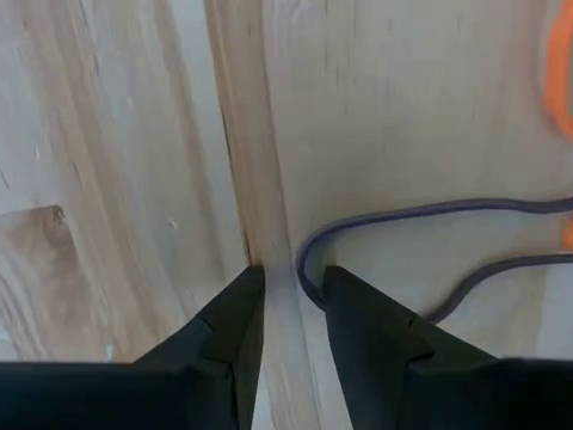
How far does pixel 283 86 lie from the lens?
0.09 metres

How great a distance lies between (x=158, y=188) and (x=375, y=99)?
2.23 inches

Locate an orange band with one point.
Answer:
(556,74)

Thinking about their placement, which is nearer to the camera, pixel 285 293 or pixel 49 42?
pixel 49 42

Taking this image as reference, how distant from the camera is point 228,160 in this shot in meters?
0.09

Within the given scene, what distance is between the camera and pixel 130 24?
3.16 inches

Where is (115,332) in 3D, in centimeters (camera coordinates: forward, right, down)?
(10.8, -4.9, 3.4)

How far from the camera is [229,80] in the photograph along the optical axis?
0.09 meters

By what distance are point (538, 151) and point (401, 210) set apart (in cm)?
3.8

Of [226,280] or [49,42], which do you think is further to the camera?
[226,280]

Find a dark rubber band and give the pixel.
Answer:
(404,214)

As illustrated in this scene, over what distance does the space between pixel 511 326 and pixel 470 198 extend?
1.91 inches

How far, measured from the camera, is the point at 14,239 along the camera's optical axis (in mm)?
94

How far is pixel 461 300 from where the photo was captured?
0.12 metres

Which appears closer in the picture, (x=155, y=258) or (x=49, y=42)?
(x=49, y=42)

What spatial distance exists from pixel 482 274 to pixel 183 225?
86 millimetres

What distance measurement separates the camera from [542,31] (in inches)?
3.62

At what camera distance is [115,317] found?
10.6cm

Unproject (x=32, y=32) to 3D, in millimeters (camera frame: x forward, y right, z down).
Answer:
(78, -54, -39)
